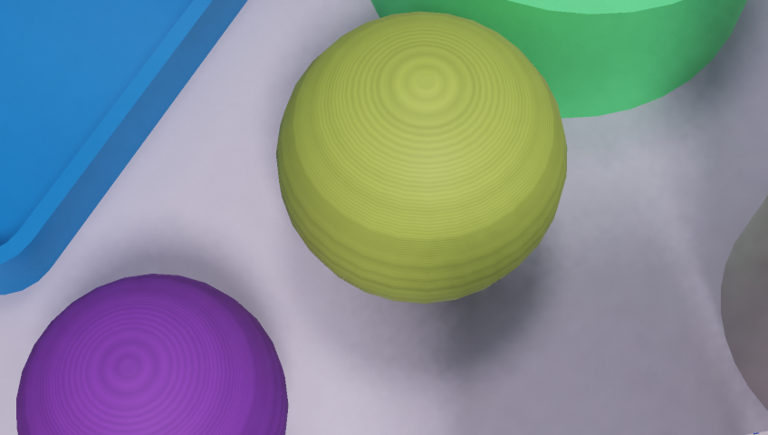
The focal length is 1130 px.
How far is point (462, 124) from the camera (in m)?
0.230
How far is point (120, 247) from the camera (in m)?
0.290
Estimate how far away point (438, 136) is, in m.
0.229
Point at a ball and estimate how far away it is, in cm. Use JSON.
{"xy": [421, 157], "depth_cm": 22.9}
